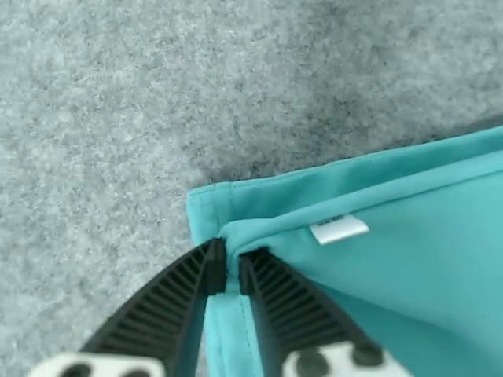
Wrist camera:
[request] Determine the 3D coordinates of the small white label in the camera frame, defined as x right, y down, z forward, and express them in inches.
[reply] 1.2, 0.5, 4.7
